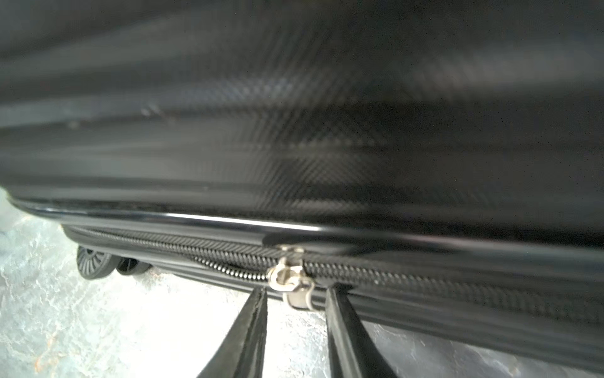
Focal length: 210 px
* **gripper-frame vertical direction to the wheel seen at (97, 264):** down
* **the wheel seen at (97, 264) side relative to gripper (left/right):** left
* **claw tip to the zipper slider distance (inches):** 0.5
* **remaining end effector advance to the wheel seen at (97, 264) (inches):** 3.0
